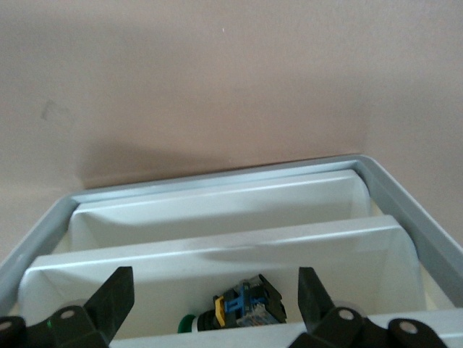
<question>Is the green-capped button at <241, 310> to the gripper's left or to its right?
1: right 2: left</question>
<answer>1</answer>
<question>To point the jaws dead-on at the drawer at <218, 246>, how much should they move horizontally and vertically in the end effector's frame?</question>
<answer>right 0.0 centimeters, up 1.6 centimeters</answer>
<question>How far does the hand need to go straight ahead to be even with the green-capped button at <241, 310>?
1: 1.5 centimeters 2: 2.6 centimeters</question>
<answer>2</answer>
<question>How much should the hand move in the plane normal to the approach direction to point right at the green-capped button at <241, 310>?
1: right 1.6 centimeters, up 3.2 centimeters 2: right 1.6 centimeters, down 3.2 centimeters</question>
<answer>2</answer>
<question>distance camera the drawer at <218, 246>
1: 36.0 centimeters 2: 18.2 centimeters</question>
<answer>2</answer>
